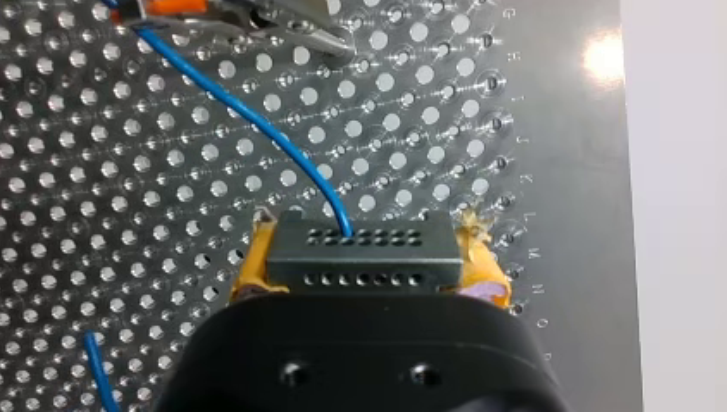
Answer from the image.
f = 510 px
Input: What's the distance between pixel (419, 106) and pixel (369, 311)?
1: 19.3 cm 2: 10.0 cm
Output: 1
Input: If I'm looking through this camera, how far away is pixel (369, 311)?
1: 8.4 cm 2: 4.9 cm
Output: 1
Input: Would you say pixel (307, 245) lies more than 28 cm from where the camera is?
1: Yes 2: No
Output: 2
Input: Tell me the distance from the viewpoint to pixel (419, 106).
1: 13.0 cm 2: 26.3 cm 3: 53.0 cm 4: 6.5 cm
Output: 2
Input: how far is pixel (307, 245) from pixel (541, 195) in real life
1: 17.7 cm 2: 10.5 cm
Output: 1
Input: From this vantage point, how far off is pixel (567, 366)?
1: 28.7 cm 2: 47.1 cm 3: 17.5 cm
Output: 1
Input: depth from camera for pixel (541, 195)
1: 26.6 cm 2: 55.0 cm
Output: 1
